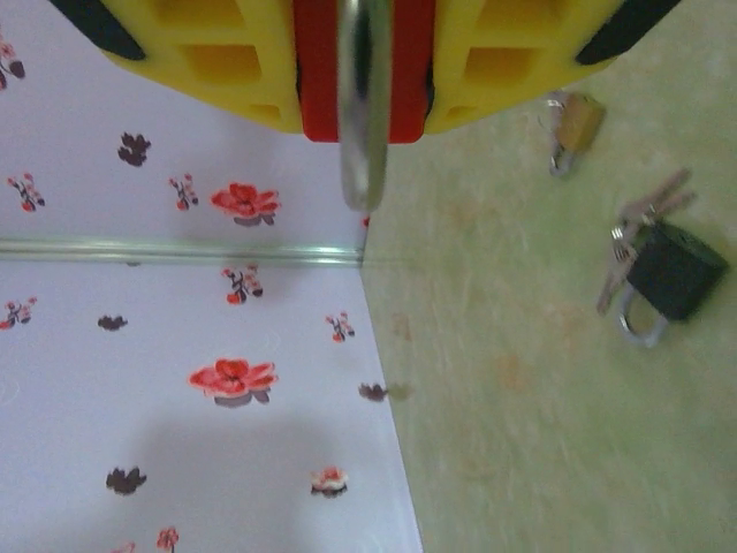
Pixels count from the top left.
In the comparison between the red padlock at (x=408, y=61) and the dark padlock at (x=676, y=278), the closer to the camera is the red padlock.
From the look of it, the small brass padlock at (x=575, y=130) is 23.8 cm from the camera.
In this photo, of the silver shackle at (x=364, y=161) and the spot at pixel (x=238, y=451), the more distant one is the spot at pixel (x=238, y=451).
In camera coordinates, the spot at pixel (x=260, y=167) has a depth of 76.9 cm.
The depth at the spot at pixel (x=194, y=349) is 67.0 cm.
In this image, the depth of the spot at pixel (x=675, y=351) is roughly 18.5 cm.
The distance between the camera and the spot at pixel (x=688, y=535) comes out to 17.8 cm.
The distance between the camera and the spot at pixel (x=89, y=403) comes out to 57.3 cm.
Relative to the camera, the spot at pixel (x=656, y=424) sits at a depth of 19.4 cm.
